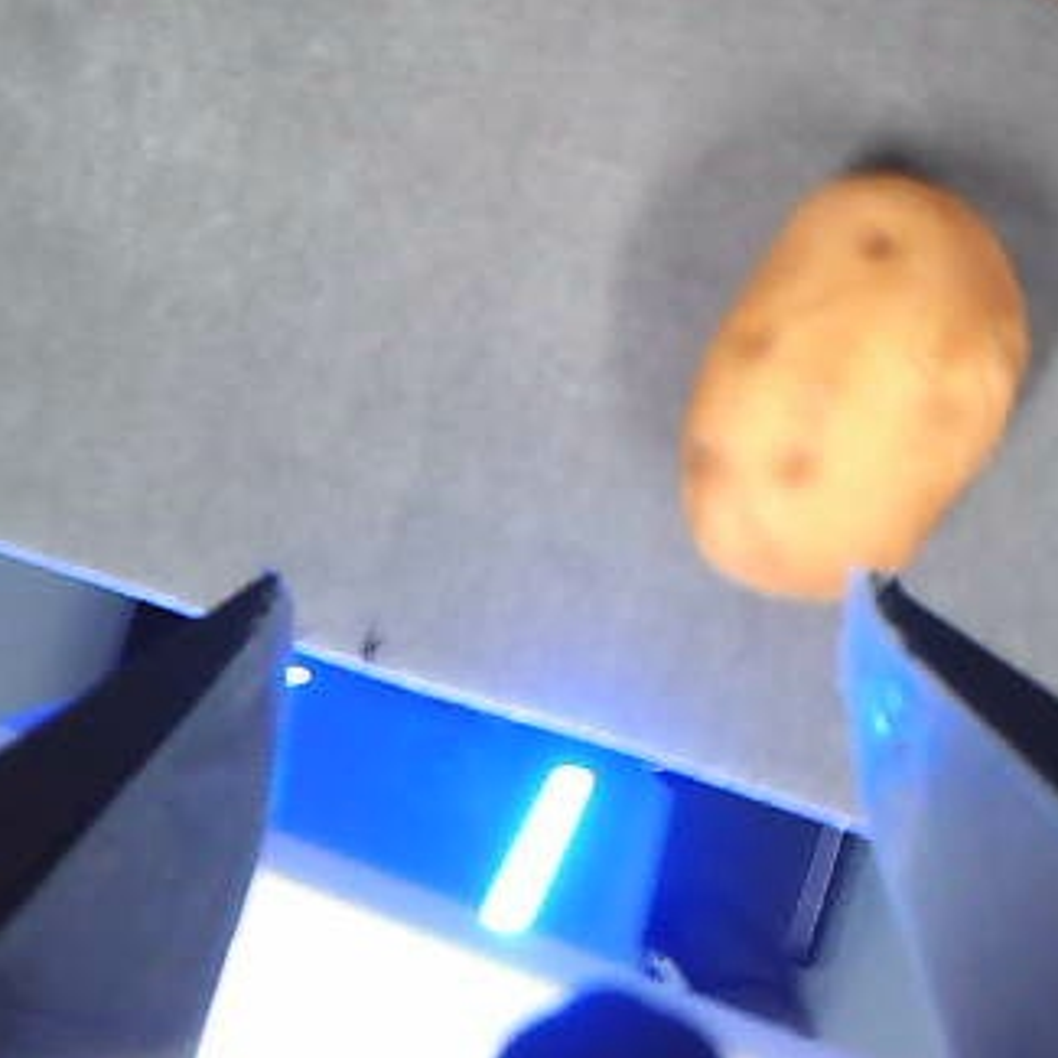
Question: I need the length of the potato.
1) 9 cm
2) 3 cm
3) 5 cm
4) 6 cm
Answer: 1

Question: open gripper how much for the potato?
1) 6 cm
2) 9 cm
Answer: 1

